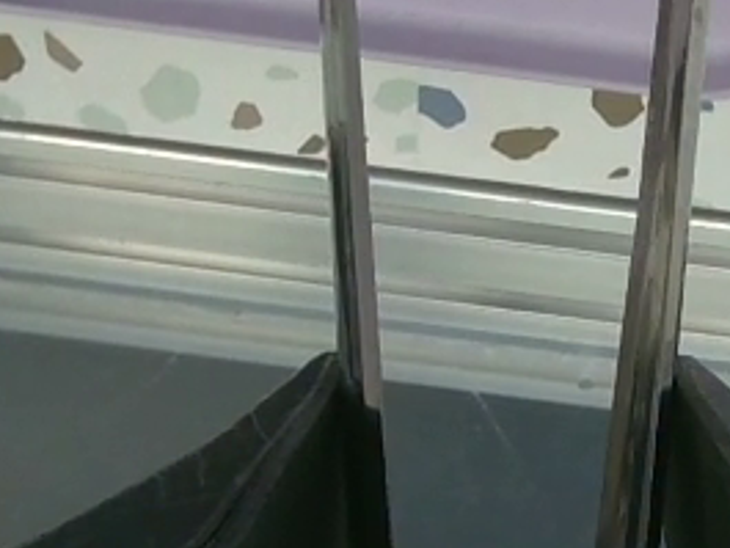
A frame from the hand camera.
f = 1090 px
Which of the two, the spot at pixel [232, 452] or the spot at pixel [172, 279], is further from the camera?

spot at pixel [172, 279]

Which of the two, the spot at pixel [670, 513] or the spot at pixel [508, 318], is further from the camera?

spot at pixel [508, 318]

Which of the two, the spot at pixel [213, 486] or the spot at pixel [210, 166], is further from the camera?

spot at pixel [210, 166]

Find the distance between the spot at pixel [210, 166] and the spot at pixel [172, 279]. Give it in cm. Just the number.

5.1

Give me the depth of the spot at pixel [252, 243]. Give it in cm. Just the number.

35.5

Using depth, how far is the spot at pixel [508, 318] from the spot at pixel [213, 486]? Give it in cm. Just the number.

26.3

